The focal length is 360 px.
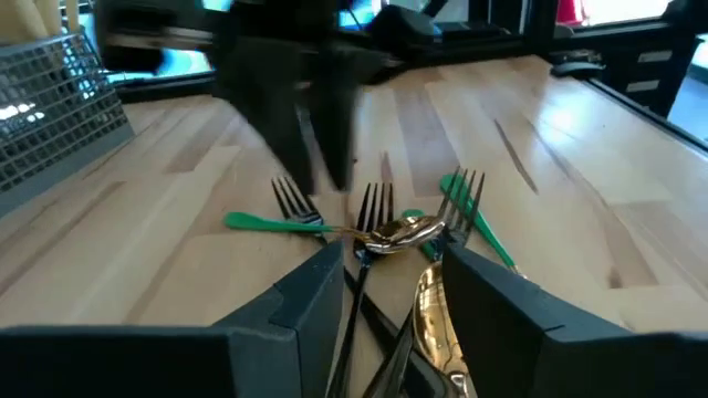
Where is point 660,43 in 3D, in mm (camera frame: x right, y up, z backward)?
(457, 238, -532)

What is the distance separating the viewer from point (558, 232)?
0.23 m

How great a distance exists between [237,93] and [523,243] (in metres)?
0.19

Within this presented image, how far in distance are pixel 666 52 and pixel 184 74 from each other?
2.628 ft

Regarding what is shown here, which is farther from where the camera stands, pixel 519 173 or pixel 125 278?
pixel 519 173

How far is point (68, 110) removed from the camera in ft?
1.30

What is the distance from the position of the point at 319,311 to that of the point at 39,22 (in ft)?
1.62

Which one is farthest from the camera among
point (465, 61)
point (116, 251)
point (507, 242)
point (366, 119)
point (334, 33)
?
point (465, 61)

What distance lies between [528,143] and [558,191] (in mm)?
80

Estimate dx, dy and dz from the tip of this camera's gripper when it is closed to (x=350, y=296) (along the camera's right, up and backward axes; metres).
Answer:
(-0.014, -0.036, -0.098)

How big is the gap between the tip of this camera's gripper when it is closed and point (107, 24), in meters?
0.14

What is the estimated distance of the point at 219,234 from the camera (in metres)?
0.27

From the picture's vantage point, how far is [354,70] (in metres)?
0.20

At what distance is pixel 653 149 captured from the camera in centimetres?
29.4

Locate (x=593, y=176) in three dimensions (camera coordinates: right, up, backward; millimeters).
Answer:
(183, 20, -274)

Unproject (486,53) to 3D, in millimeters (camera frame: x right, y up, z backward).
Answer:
(200, 231, -552)

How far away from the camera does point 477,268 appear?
0.282 ft

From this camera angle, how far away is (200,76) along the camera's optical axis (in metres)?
0.64

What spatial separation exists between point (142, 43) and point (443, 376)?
194 mm

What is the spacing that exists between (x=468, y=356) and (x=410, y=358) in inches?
3.71

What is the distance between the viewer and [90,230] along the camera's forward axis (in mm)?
300

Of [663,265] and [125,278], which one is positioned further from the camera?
[125,278]

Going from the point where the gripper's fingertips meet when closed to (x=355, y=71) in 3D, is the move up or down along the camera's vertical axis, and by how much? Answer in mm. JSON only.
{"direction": "up", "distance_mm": 91}

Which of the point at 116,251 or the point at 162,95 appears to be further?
the point at 162,95

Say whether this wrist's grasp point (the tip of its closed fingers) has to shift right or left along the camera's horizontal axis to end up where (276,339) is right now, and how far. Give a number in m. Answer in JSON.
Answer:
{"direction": "left", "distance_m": 0.021}

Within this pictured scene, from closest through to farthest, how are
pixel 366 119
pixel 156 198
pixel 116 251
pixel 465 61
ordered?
pixel 116 251 < pixel 156 198 < pixel 366 119 < pixel 465 61

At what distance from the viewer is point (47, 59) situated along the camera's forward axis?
0.38m
